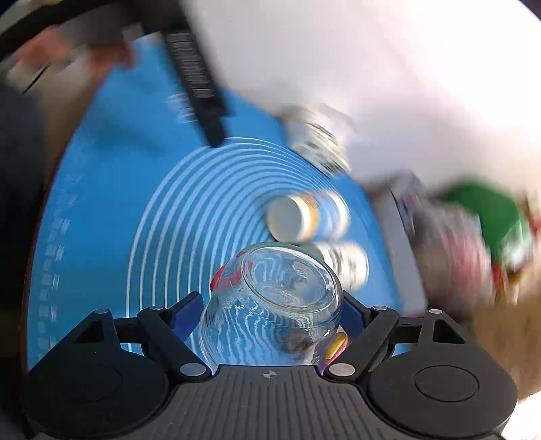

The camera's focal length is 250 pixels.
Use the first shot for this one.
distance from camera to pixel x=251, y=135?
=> 33.5 centimetres.
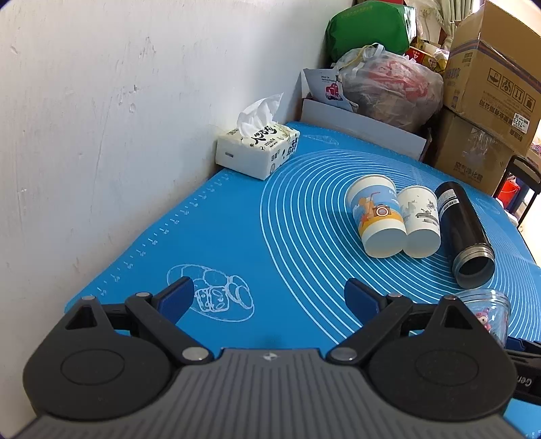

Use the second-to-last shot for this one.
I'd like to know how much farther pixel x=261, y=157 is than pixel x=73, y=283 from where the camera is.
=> 21.1 centimetres.
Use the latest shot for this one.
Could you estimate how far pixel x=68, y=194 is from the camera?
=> 16.1 centimetres.
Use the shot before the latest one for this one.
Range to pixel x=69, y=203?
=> 12.8 centimetres.
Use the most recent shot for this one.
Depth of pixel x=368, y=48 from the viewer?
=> 57.6 centimetres.
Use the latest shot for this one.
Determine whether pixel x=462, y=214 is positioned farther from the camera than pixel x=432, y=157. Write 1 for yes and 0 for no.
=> 0
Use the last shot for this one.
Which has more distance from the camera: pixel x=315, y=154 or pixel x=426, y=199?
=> Pixel x=315, y=154.
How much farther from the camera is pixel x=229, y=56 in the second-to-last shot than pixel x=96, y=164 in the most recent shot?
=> 14.3 centimetres.
